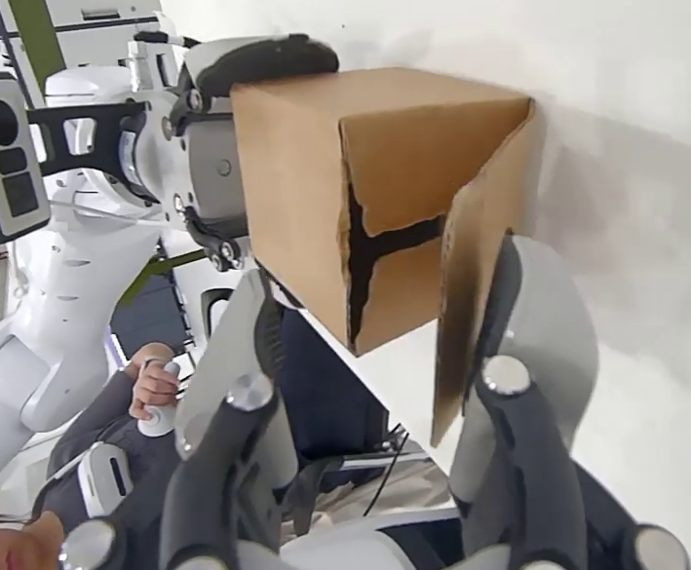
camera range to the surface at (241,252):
9.8 inches
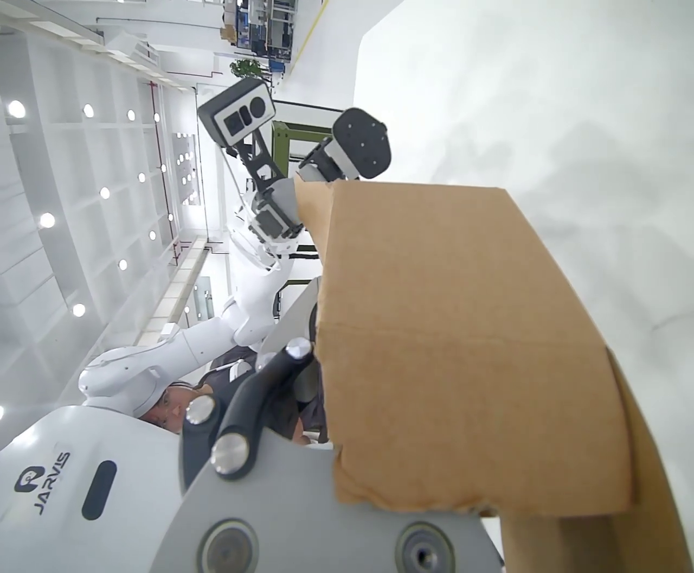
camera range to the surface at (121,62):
186.2 inches
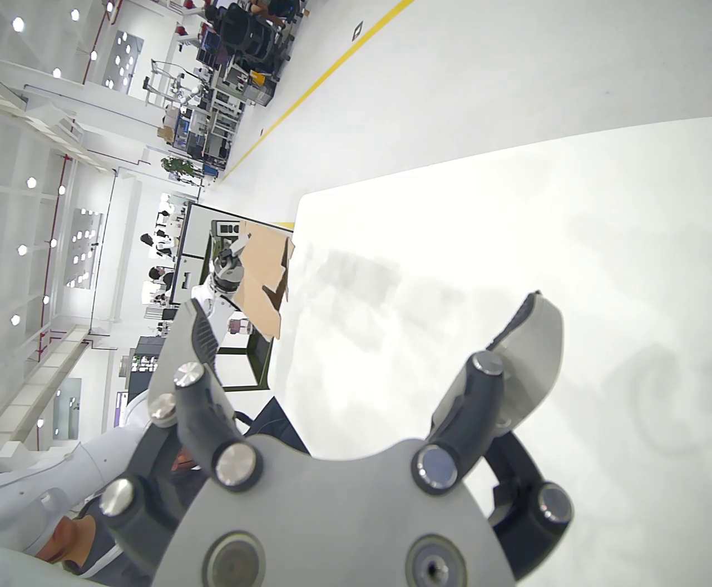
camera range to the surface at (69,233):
195.9 inches
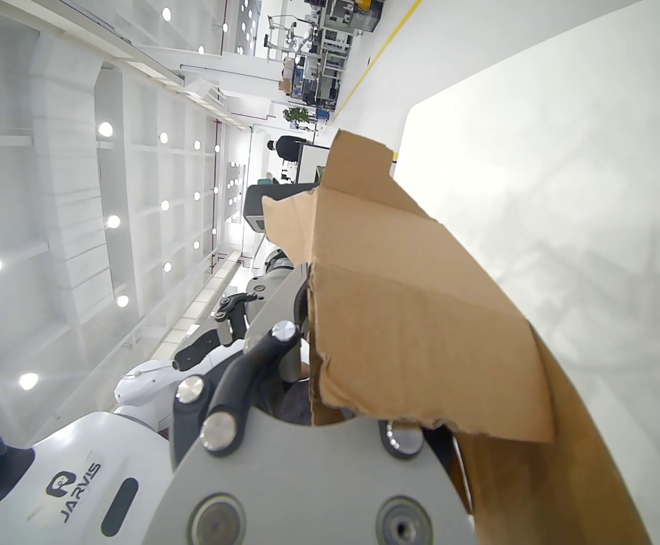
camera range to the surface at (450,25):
57.3 inches
